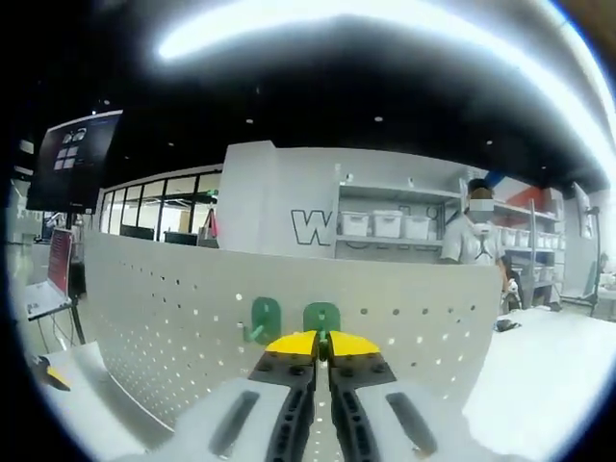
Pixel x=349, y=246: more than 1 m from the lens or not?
Yes.

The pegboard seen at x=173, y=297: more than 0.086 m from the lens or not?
Yes.

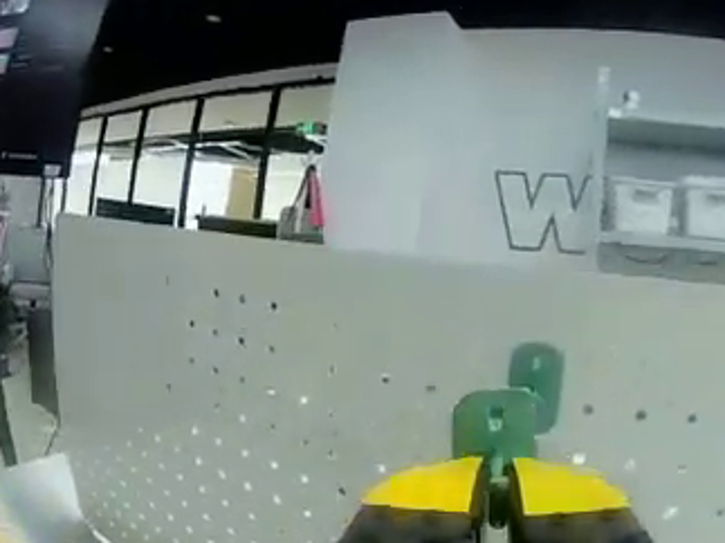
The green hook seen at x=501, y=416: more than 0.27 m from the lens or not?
No.

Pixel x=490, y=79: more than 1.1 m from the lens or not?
Yes.

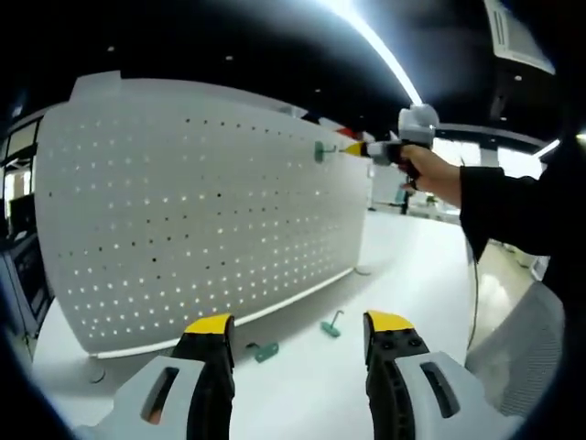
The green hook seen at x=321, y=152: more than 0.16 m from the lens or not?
Yes.

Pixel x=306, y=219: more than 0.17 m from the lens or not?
Yes.

